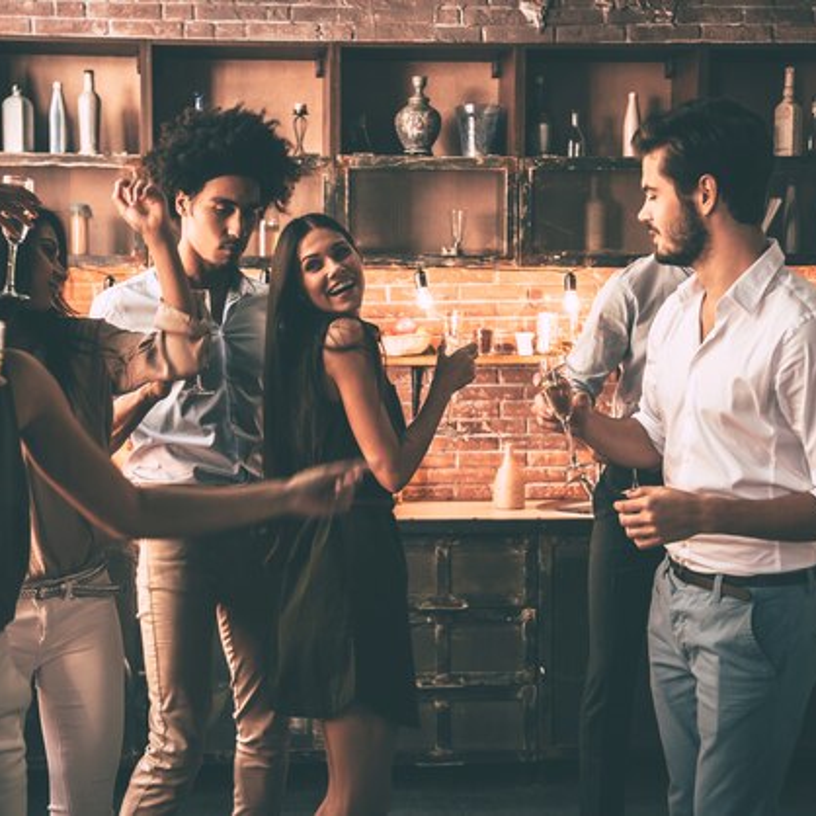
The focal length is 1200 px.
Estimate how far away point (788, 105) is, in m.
4.805
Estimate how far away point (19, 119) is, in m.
4.629
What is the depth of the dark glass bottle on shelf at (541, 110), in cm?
482.4
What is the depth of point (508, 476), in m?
4.703
